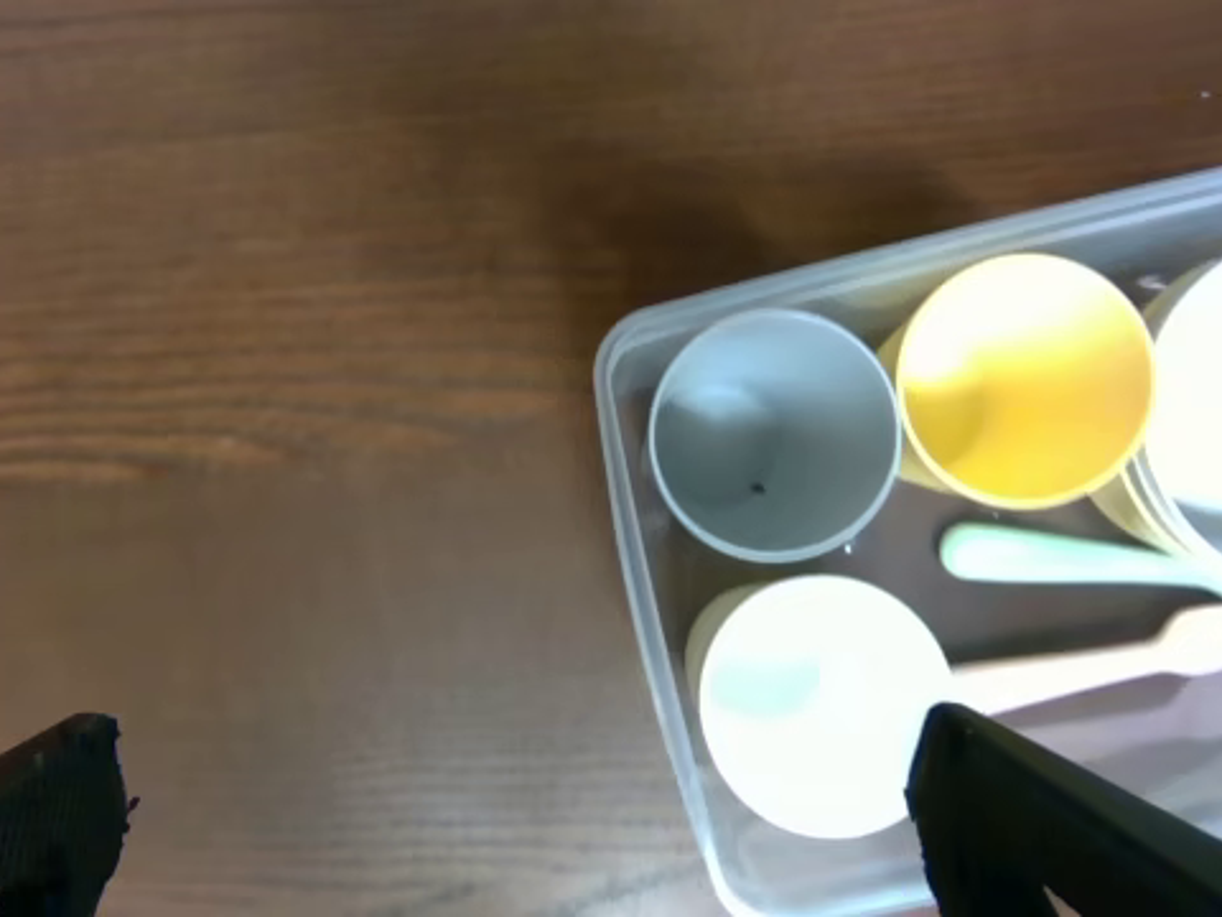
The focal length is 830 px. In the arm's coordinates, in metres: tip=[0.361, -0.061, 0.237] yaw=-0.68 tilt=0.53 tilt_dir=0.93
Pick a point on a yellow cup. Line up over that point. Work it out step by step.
Yellow cup: at (1017, 360)
Where the gripper would land: (511, 589)
Offset right in the image ≈ 0.168 m
Offset up in the image ≈ 0.083 m
Image right, in the arm's axes = (cos(yaw), sin(yaw)) = (cos(-0.68), sin(-0.68)) = (0.778, -0.629)
Image up, in the arm's axes = (-sin(yaw), cos(yaw)) = (0.629, 0.778)
Move = offset right · image right + offset up · image up = 0.168 · (0.778, -0.629) + 0.083 · (0.629, 0.778) = (0.183, -0.041) m
New position = tip + move = (0.361, -0.061) + (0.183, -0.041) = (0.544, -0.102) m
Distance to move = √(0.183² + (-0.041)²) = 0.188 m
Already lined up (within 0.02 m)? 0.188 ≥ 0.02, so no
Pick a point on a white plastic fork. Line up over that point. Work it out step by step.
White plastic fork: at (1220, 638)
Where the gripper would land: (511, 589)
Offset right in the image ≈ 0.278 m
Offset up in the image ≈ -0.014 m
Image right, in the arm's axes = (cos(yaw), sin(yaw)) = (cos(-0.68), sin(-0.68)) = (0.778, -0.629)
Image up, in the arm's axes = (-sin(yaw), cos(yaw)) = (0.629, 0.778)
Move = offset right · image right + offset up · image up = 0.278 · (0.778, -0.629) + (-0.014) · (0.629, 0.778) = (0.207, -0.186) m
New position = tip + move = (0.361, -0.061) + (0.207, -0.186) = (0.568, -0.247) m
Distance to move = √(0.207² + (-0.186)²) = 0.278 m
Already lined up (within 0.02 m)? 0.278 ≥ 0.02, so no
